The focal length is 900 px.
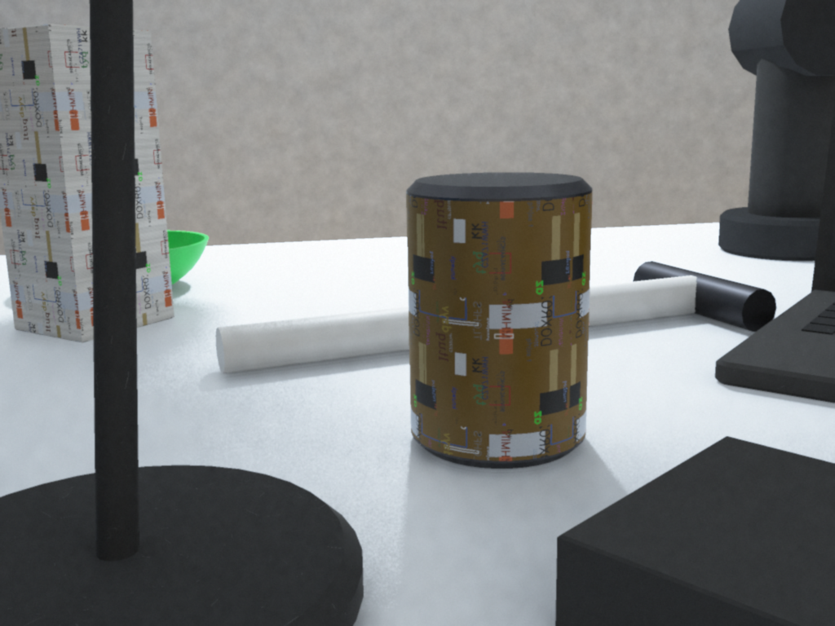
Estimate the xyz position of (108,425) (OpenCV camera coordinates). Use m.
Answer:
(-0.086, 0.031, 0.250)

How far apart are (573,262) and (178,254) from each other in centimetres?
40.8

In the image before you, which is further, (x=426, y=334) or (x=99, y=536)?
(x=426, y=334)

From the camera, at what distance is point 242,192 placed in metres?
3.648

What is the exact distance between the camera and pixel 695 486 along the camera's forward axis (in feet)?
0.867

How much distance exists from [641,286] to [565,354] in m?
0.241

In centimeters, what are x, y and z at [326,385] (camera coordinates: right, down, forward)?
(-4.6, 3.7, 45.9)

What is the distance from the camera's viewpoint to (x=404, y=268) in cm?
77.6

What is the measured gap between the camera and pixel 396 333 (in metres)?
0.503

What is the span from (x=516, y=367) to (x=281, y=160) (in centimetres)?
340.4

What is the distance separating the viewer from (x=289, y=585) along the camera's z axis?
0.235 metres

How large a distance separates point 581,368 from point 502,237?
6.7cm

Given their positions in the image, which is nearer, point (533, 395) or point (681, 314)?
point (533, 395)

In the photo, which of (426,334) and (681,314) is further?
(681,314)

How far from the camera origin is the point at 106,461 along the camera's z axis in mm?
250

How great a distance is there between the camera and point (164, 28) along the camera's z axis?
11.424 feet

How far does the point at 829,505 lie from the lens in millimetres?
250

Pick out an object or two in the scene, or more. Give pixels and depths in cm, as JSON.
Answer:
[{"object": "can", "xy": [499, 315], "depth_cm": 33.4}]
